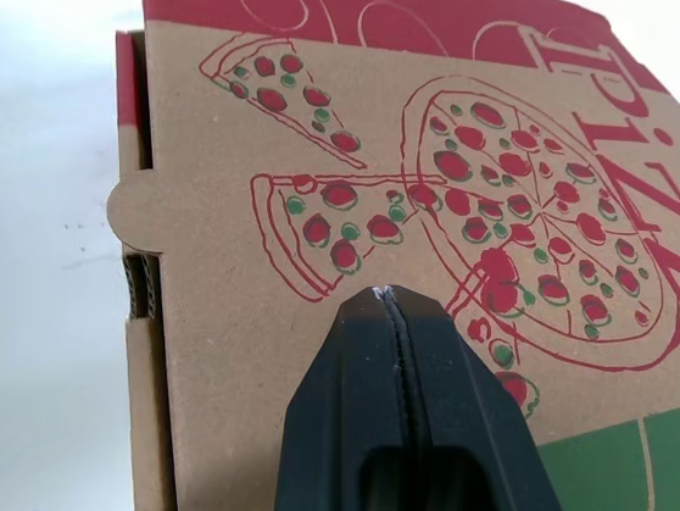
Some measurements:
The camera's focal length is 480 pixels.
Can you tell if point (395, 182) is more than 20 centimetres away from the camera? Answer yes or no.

no

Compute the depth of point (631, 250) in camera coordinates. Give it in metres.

0.136 metres

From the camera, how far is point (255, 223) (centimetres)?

10.4 centimetres

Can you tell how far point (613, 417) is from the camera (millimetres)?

107 millimetres

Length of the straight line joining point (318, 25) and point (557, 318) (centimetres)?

10.6 centimetres

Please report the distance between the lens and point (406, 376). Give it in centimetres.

7.0 centimetres

